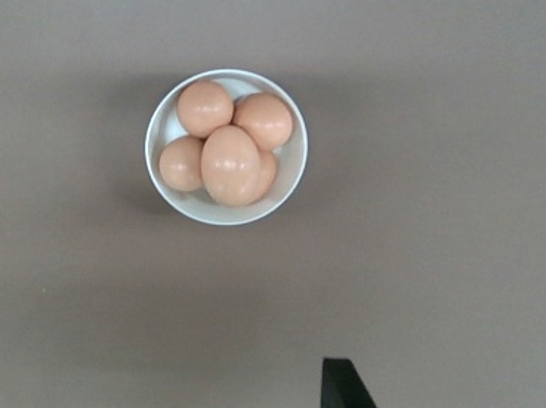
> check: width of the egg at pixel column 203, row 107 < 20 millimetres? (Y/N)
N.
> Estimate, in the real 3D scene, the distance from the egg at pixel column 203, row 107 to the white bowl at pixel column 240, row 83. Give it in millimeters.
45
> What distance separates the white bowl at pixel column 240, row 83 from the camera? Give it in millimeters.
436
